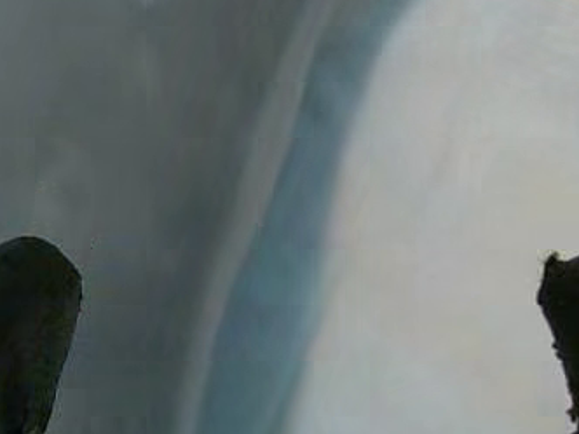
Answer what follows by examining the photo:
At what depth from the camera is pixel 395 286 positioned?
0.263 metres

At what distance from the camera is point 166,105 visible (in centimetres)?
19.5

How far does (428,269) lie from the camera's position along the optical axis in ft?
0.868

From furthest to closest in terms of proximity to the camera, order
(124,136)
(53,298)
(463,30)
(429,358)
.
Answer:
(463,30) > (429,358) > (124,136) > (53,298)

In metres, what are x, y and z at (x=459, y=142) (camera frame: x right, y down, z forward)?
(0.070, -0.031, 0.296)

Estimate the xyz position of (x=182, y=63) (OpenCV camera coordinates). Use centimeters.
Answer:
(-3.1, -4.4, 20.3)

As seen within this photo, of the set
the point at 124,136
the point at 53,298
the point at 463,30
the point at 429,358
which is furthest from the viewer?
the point at 463,30

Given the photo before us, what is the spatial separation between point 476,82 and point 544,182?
0.195 feet

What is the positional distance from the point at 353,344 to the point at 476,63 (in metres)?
0.145

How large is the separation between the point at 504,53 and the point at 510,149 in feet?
0.180

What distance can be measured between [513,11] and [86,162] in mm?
238

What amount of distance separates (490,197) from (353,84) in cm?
8.7

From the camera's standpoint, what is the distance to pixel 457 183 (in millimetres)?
284

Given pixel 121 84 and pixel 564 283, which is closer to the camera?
pixel 564 283

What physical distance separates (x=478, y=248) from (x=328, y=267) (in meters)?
0.056

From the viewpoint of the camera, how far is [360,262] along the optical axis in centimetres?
27.1

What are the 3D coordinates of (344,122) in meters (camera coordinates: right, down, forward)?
(0.024, -0.041, 0.314)

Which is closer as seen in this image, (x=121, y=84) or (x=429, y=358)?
(x=121, y=84)

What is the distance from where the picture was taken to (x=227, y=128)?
0.221 meters

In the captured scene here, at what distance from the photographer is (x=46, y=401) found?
0.084m

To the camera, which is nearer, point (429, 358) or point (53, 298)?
point (53, 298)

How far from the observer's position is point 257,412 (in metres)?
0.244

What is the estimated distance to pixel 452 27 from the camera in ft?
1.097
